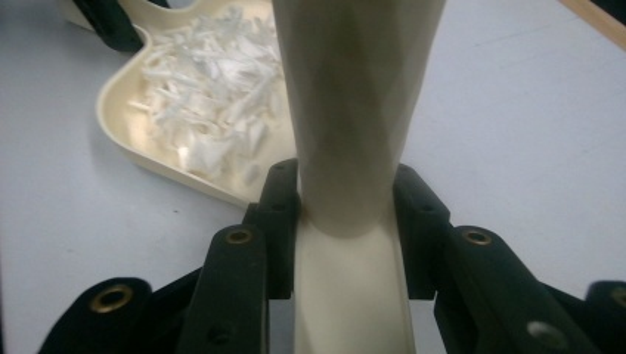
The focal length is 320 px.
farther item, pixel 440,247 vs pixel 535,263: pixel 535,263
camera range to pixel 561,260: 18.3cm
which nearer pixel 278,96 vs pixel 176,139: pixel 176,139
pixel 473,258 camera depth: 6.5cm
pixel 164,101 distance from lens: 18.5cm
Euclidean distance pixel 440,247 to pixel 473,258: 1.2cm
